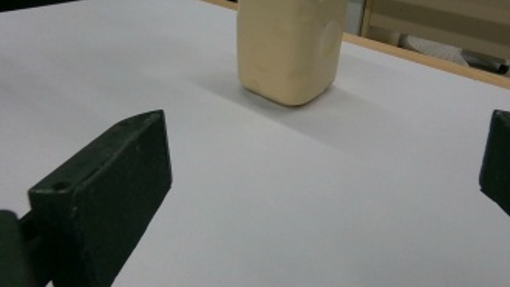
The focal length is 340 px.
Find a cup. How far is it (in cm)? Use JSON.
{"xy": [291, 17], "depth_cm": 26.5}
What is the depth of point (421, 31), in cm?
146.0
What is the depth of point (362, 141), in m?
0.279
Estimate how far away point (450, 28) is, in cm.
138.2
